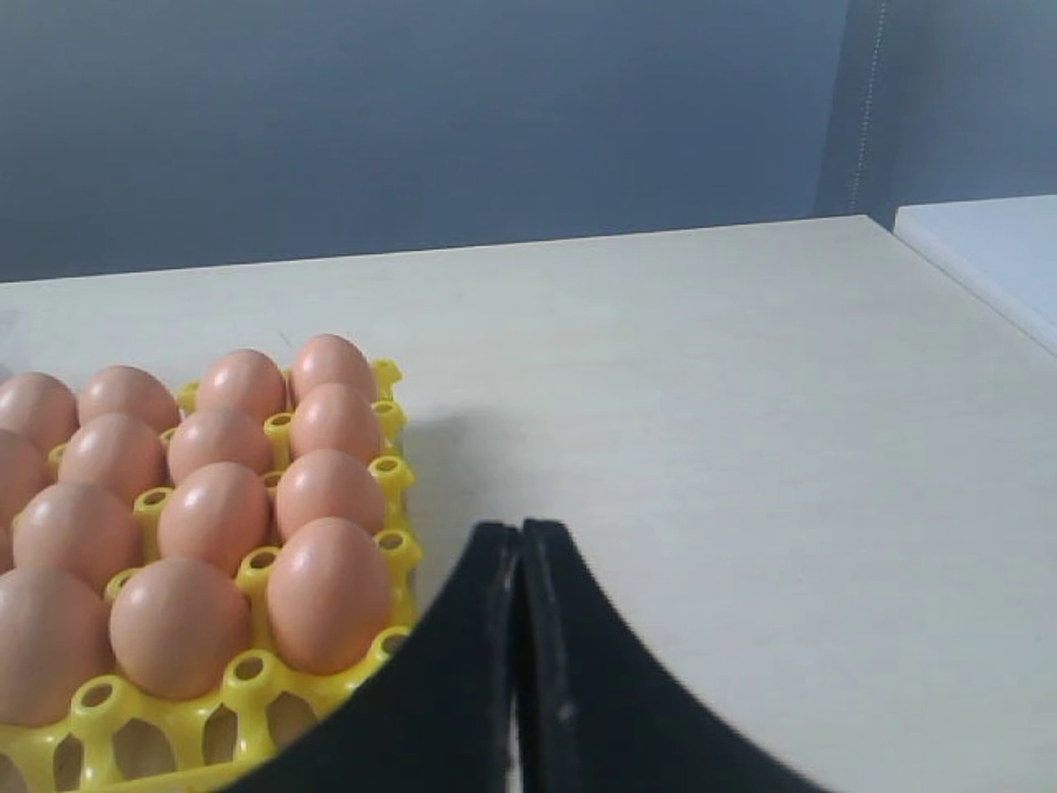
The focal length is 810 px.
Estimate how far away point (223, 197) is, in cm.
94.5
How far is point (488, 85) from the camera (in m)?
0.896
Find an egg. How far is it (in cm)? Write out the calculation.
Position in the image: (177, 615)
Edges: (124, 583), (225, 666)
Size in the image = √((225 - 124)² + (666 - 583)²) = 131 px
Real size ≈ 4.3 cm
Distance from the camera = focal length · real size / size in the image = 810 · 4.3 / 131 = 26.6 cm
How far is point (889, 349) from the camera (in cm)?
51.6
